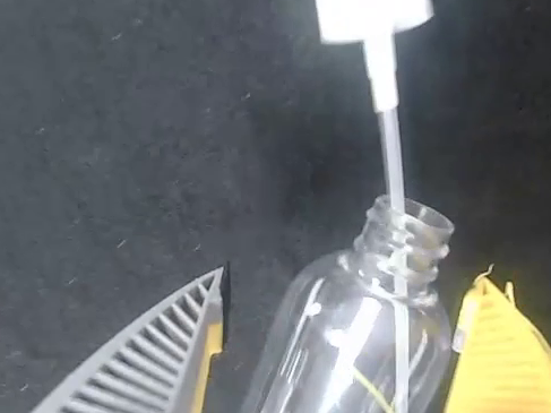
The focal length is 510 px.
Query: depth from camera for the point at (28, 56)
Measure in centimetres. Leave out the unit.
Result: 15.2
Query: Estimate the true distance between the point at (462, 46) and the point at (476, 145). Measure in centimetres. Leave out the unit.
Result: 2.4
Query: Q: distance between the point at (28, 56) and the point at (496, 272), in centimetres? Leave out the unit.
Result: 14.4
Query: Is distance camera to the point at (277, 201) smaller than 29 centimeters?
Result: yes
Query: Next: depth of the point at (32, 359) minus depth of the point at (476, 145). Measure in centimetres. Leave out the unit.
Result: 5.4
Query: Give me the depth of the point at (496, 272). Measure in centimetres. Leave out the unit.
Result: 13.4
Query: At what distance from the camera does the point at (358, 174) appear, in centimetres? Leave out the unit.
Result: 13.6
